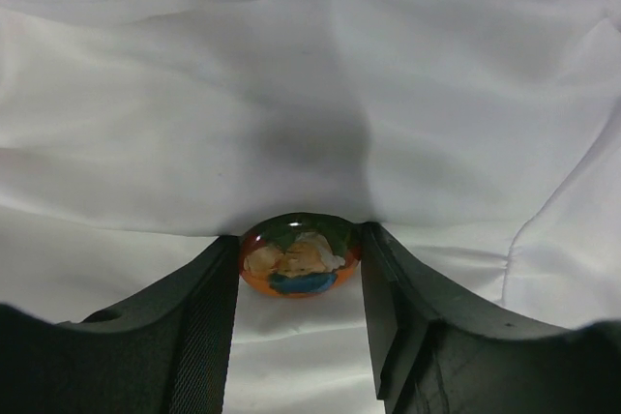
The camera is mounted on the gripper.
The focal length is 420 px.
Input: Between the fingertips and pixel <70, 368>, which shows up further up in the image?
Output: In the image, the fingertips appear further up.
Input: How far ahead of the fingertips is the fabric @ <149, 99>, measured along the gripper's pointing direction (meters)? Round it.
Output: Looks like 0.02 meters.
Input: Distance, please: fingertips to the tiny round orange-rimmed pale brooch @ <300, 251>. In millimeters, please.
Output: Close to 13 millimeters.
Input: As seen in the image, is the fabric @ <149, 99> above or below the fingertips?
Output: The fabric @ <149, 99> appears above the fingertips in the image.
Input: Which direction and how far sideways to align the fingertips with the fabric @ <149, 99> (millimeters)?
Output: I'd say 47 millimeters left.
